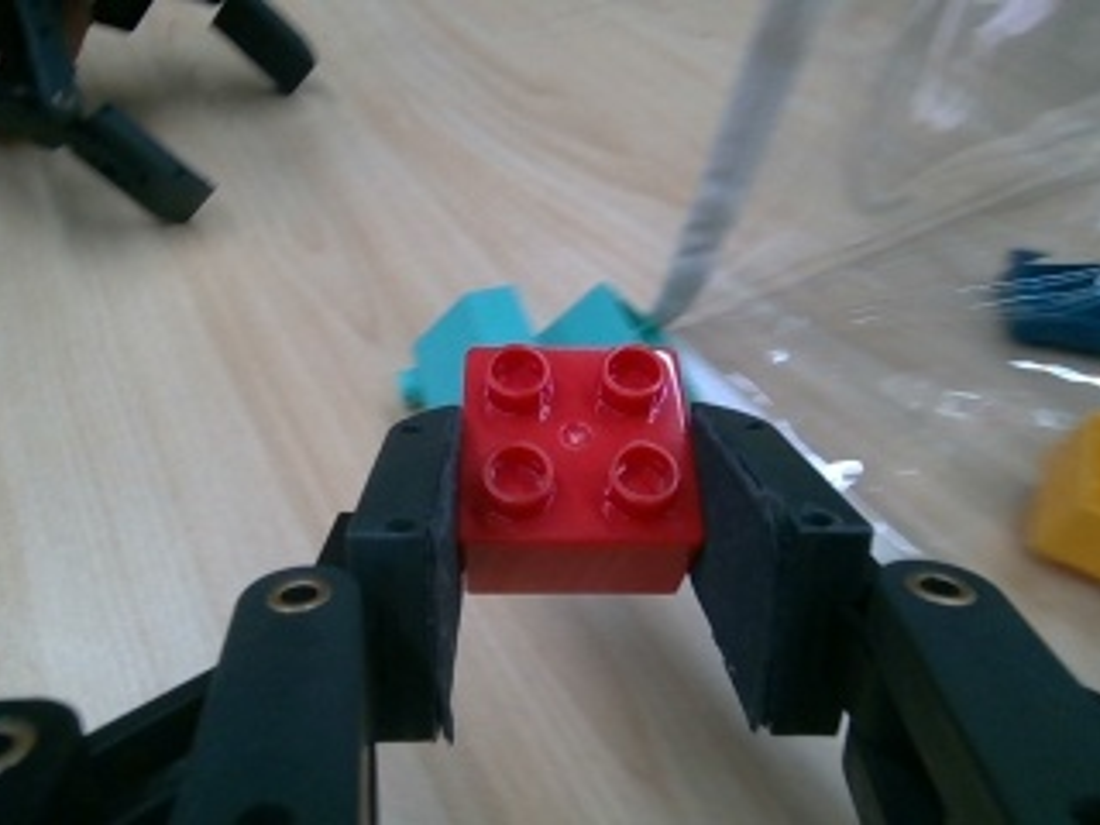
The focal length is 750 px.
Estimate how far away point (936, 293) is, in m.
0.245
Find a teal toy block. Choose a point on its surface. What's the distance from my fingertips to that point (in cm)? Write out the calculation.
Where the fingertips would meet: at (573, 456), depth ≈ 11.2 cm
Teal toy block: at (486, 321), depth ≈ 18.7 cm
Forward = object depth − fingertip depth = 18.7 − 11.2 = 7.5 cm
Right of the fingertips ≈ -1.6 cm
Down from the fingertips ≈ -2.9 cm
Distance = √(forward² + right² + down²) = √(7.5² + (-1.6)² + (-2.9)²) = 8.2 cm
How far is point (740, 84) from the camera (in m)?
0.161
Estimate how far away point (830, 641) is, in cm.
7.3
